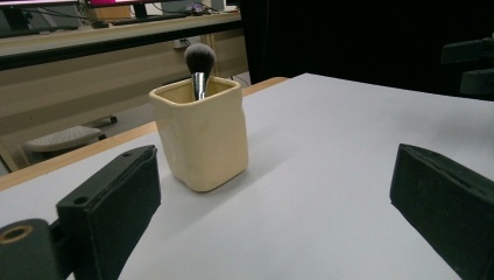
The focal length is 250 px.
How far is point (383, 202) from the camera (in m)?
0.25
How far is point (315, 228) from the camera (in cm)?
23.4
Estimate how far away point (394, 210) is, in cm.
24.3
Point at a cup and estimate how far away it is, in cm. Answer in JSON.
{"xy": [200, 133], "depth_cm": 24.8}
